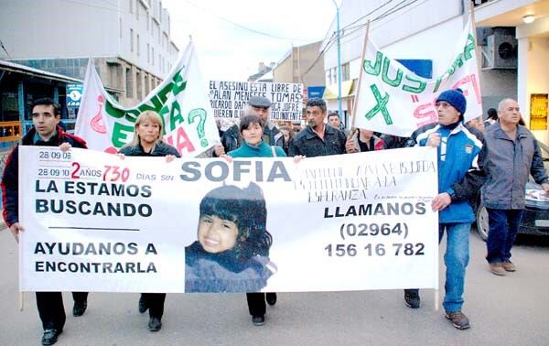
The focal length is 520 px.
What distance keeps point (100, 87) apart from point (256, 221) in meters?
3.80

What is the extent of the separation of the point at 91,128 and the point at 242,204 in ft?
11.5

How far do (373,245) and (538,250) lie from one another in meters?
3.94

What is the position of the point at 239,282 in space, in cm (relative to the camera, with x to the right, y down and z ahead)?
(-29, 90, 426)

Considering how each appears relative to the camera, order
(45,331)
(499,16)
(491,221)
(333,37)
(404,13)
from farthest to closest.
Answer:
(333,37), (404,13), (499,16), (491,221), (45,331)

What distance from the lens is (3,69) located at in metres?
17.4

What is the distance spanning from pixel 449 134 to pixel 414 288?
136 centimetres

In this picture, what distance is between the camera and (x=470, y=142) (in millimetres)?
4387

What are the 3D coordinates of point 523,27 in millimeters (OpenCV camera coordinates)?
(7009, -4077, 14523)

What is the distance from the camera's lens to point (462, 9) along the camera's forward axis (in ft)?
57.0

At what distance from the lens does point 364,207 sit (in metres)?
4.38

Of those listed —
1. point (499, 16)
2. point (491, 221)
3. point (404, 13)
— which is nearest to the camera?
point (491, 221)

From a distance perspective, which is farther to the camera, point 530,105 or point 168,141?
point 530,105

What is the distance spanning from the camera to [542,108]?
14.8 m

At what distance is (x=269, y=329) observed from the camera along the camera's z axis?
14.5 ft

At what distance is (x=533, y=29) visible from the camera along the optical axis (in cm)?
1400

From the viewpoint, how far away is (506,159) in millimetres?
6125

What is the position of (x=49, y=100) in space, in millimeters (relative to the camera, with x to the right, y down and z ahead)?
(-1895, -614, 4359)

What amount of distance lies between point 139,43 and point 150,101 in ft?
159

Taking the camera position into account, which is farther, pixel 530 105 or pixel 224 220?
pixel 530 105

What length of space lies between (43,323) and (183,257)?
124 cm

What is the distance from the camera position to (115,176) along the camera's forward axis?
14.4ft

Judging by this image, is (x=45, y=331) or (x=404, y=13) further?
(x=404, y=13)
